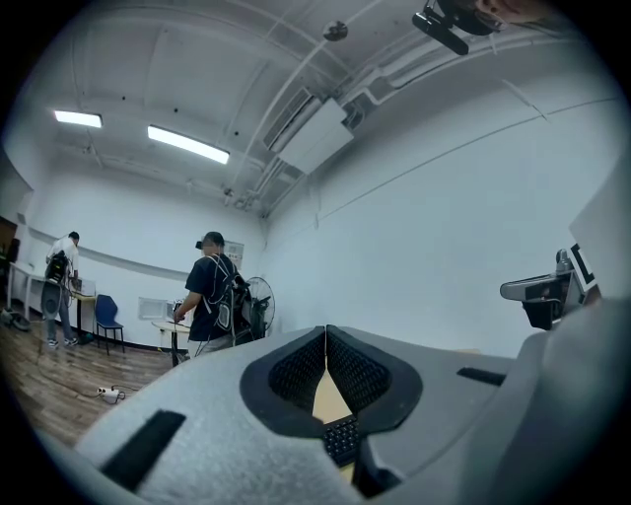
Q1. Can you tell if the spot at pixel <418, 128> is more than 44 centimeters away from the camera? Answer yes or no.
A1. Yes.

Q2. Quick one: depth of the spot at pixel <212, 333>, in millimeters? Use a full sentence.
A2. From the viewpoint of this photo, the spot at pixel <212, 333> is 790 millimeters away.

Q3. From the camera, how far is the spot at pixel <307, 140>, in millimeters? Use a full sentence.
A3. The camera is separated from the spot at pixel <307, 140> by 1461 millimeters.

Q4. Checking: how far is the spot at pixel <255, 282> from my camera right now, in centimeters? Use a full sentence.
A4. Looking through the camera, the spot at pixel <255, 282> is about 201.7 centimeters away.

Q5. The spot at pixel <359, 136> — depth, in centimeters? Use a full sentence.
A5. The spot at pixel <359, 136> has a depth from the camera of 162.1 centimeters.

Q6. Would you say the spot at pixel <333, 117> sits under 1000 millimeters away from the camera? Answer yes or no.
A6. No.

